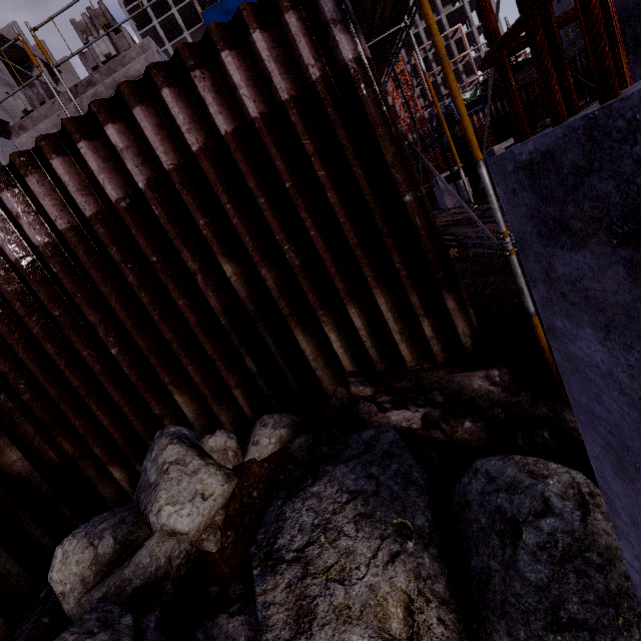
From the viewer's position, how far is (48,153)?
4.79 meters

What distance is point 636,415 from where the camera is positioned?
3.08ft

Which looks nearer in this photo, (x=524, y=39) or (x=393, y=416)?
(x=524, y=39)

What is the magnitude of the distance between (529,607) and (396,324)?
376 centimetres

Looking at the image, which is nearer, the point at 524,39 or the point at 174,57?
the point at 524,39

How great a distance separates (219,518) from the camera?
158 inches

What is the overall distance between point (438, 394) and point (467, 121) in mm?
3354

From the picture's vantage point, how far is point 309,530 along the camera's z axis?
9.70 feet

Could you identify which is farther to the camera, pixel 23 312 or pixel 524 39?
pixel 23 312

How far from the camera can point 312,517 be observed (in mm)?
3088

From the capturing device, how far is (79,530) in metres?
3.96

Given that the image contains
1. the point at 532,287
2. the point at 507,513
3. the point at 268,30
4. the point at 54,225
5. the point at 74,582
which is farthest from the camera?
the point at 54,225

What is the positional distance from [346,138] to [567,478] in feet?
15.5

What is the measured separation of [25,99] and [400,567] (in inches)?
445

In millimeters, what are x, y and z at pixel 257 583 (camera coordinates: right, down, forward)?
(-512, 2152, 2623)

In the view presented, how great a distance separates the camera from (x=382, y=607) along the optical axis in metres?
2.25

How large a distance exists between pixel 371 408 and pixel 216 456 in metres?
2.31

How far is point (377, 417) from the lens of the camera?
464cm

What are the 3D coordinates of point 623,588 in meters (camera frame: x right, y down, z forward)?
(1.93, 1.71, 2.04)

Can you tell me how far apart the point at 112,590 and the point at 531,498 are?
13.5ft

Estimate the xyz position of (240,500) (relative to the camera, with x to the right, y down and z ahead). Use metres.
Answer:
(-1.02, 2.30, 4.10)

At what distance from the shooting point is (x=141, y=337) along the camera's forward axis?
5.53 meters

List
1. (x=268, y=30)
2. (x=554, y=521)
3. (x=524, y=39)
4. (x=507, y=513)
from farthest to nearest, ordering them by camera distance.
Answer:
(x=268, y=30), (x=507, y=513), (x=554, y=521), (x=524, y=39)
